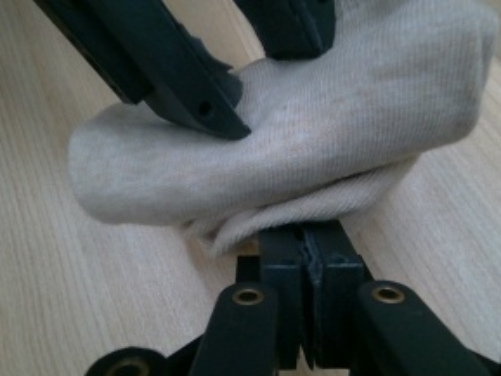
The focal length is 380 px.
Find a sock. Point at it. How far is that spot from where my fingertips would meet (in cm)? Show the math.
Where the fingertips would meet: at (290, 236), depth ≈ 11.2 cm
Sock: at (302, 130), depth ≈ 7.0 cm
Forward = object depth − fingertip depth = 7.0 − 11.2 = -4.2 cm
Right of the fingertips ≈ -0.1 cm
Down from the fingertips ≈ -2.3 cm
Total distance = √(forward² + right² + down²) = √((-4.2)² + (-0.1)² + (-2.3)²) = 4.8 cm
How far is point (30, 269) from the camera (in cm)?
11.9
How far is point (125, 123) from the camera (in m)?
0.080
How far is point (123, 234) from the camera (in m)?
0.119
